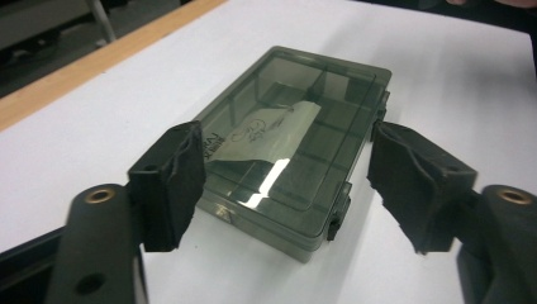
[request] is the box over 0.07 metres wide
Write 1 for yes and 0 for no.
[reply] 1
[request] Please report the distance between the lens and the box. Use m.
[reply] About 0.230 metres from the camera.
